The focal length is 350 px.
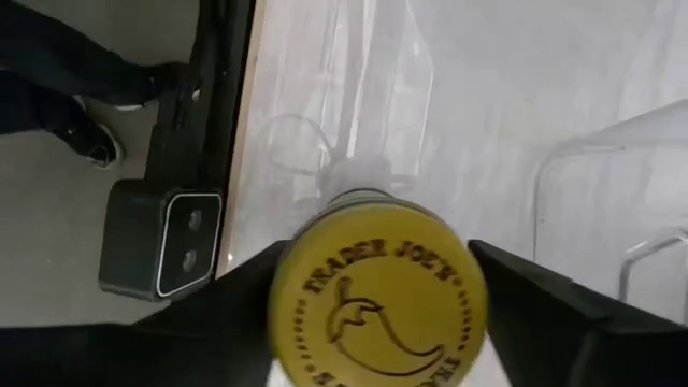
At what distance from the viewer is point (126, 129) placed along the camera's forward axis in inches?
34.02

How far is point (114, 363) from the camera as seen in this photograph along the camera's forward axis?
0.037 metres

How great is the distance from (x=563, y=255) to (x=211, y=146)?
0.201 meters

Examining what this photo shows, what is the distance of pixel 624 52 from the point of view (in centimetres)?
18.7

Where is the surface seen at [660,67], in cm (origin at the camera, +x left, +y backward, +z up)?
(-16.9, -18.7, 6.9)

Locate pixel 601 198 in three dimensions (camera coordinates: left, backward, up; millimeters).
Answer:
(-139, -189, -2)

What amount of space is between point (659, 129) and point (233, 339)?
0.235 metres

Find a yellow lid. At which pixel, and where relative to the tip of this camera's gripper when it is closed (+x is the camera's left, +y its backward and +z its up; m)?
(376, 290), offset (0.004, 0.034, -0.002)

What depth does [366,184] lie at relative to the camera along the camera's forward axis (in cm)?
19.2

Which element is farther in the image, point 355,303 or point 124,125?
point 124,125

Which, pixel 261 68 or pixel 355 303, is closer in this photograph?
pixel 355 303

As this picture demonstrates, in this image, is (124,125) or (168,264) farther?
(124,125)

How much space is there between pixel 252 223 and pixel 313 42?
10.5cm

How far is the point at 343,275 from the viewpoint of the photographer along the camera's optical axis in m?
0.075

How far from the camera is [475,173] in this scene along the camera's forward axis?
19.1 centimetres

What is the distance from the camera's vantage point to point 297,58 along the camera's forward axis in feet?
0.628

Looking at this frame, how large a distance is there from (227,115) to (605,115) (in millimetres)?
206

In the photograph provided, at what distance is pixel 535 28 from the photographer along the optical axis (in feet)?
0.618
